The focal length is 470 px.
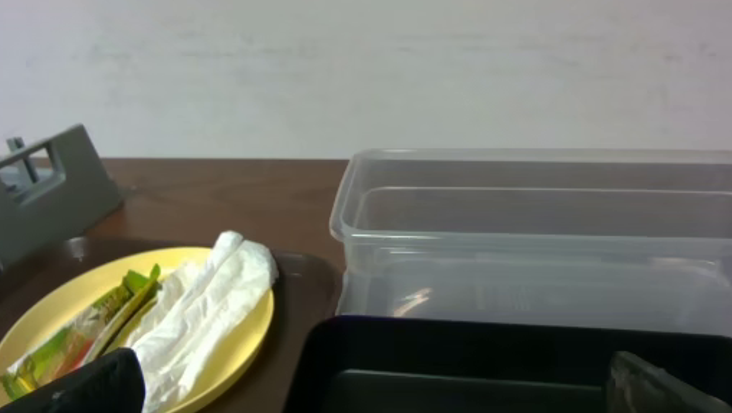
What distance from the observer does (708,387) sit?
0.279 m

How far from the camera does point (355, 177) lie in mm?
341

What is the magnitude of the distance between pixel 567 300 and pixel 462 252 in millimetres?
84

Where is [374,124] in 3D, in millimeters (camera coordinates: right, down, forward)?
(11, -104, 601)

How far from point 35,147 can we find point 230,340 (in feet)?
0.936

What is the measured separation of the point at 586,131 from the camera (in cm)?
57.5

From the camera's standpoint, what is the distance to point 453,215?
0.386 metres

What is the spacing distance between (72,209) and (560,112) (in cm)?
55.5

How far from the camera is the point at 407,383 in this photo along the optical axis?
0.297m

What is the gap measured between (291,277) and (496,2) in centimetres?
37.3

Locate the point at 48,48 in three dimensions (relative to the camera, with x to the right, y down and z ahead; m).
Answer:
(-0.410, -0.204, 0.604)

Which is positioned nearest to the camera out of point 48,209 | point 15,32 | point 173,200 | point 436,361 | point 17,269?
point 436,361

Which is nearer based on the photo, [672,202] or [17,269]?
[672,202]

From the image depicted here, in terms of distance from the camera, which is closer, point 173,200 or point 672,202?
point 672,202

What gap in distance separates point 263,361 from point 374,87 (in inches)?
14.63

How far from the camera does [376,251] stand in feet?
0.910

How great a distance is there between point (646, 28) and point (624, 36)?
23mm

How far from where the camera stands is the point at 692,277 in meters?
0.274

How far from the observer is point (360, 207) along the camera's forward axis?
0.352m

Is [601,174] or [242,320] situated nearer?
[242,320]

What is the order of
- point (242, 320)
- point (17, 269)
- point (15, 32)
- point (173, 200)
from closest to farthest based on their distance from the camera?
point (242, 320)
point (17, 269)
point (173, 200)
point (15, 32)

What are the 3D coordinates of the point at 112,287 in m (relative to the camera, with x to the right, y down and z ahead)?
(-0.207, 0.066, 0.379)

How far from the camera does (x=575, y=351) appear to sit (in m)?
0.281
